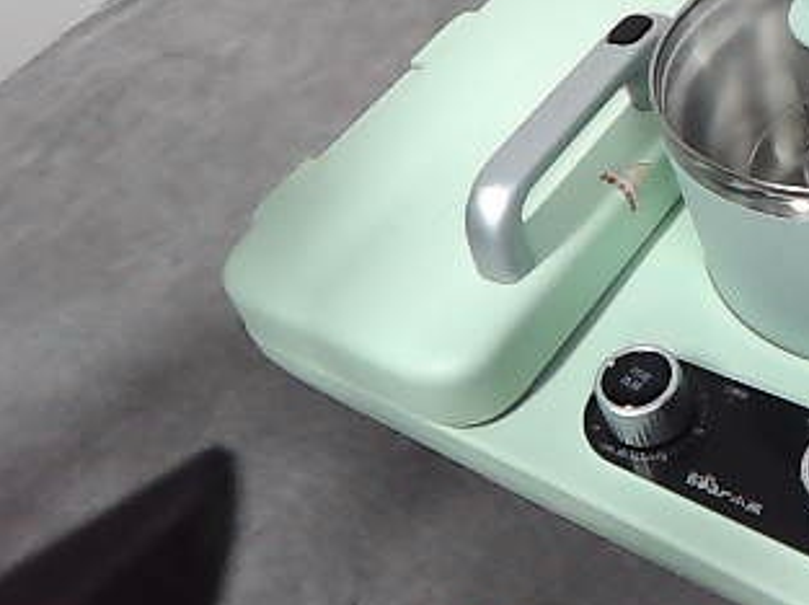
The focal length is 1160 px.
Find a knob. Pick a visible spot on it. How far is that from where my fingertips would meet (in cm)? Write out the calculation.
Where the fingertips would meet: pixel (565, 480), depth: about 12.3 cm
Knob: pixel (642, 399), depth: about 41.5 cm
Ahead = object depth - fingertip depth = 41.5 - 12.3 = 29.2 cm
Right of the fingertips: about 3.0 cm
Down from the fingertips: about 4.1 cm
Distance = sqrt(ahead^2 + right^2 + down^2) = sqrt(29.2^2 + 3.0^2 + 4.1^2) = 29.6 cm
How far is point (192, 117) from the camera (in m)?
0.787
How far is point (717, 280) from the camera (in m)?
0.450
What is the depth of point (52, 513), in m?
0.563
